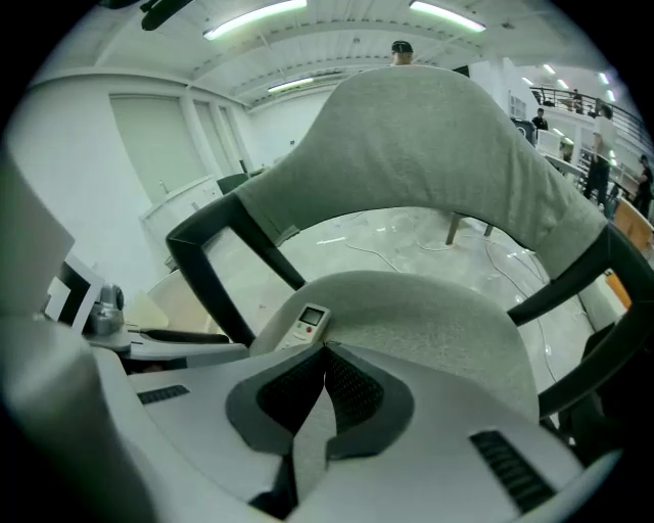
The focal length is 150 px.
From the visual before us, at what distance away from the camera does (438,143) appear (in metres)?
0.18

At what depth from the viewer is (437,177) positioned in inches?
8.31

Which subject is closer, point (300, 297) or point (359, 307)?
point (359, 307)

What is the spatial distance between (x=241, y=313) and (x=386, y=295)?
88.8cm

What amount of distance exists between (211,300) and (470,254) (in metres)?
1.23

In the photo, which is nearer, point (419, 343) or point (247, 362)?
point (247, 362)

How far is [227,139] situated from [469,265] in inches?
192.06

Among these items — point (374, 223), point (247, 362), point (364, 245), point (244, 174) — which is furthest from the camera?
point (244, 174)

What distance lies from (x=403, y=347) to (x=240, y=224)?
0.28m

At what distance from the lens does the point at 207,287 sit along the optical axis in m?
0.17

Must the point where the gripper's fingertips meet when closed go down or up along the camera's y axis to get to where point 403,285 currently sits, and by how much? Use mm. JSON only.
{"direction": "up", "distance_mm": 24}

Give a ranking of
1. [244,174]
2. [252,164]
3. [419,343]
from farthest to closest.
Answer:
[252,164]
[244,174]
[419,343]

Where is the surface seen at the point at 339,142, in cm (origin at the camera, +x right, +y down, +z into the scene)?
(2.0, -21.6, 22.0)

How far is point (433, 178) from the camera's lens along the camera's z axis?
0.22 m

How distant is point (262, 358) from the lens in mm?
79

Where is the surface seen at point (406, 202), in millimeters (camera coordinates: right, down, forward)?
(149, -127, 265)

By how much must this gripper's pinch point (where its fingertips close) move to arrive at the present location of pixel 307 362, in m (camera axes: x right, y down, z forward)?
(-0.006, 0.004, -0.020)

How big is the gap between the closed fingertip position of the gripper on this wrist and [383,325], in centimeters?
13.2

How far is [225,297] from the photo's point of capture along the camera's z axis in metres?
0.19

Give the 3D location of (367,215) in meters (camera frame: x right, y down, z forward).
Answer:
(0.368, -0.504, 1.381)

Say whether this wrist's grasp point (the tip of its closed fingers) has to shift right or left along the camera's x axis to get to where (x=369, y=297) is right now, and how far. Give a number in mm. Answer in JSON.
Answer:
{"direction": "right", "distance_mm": 74}

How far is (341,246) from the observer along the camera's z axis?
1103 mm

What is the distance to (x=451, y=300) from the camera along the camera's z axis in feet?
0.67

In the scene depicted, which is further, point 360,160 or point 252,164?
point 252,164

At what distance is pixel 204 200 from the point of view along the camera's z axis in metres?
1.52

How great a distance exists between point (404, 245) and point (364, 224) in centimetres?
42.8

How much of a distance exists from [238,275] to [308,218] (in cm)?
110.3
